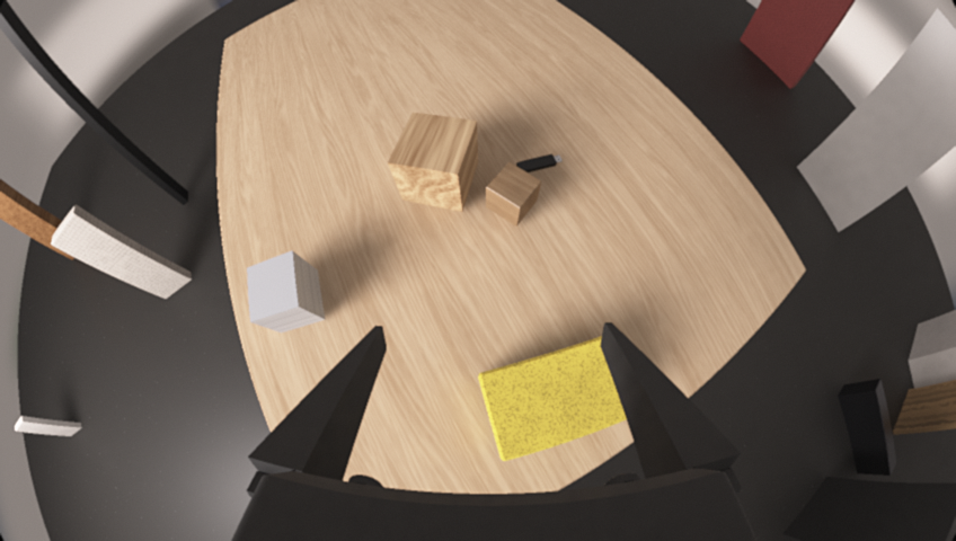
### Is the sponge seen at [550, 399] inside 7 cm of the manipulator's finger tips? Answer yes or no.
no

### left or right to line up w/ the block seen at [512, 193]? Reply in plain English.
Pretty sure it's right.

### How far does the cube seen at [435, 160] sit to either side of the jaws? Reply in plain English.
Roughly 4.2 cm left for the cube seen at [435, 160].

### Along the tool's pointing axis, how far past the tip is the cube seen at [284, 293]? Reply in plain English.
About 11.0 cm along the axis.

### how far is the hand from the plug seen at [539, 162] at the finger tips
Reply in plain English.
Something like 24.3 cm.

### from the fingertips, is the point at [679, 246] under 20 cm away
Answer yes or no.
no

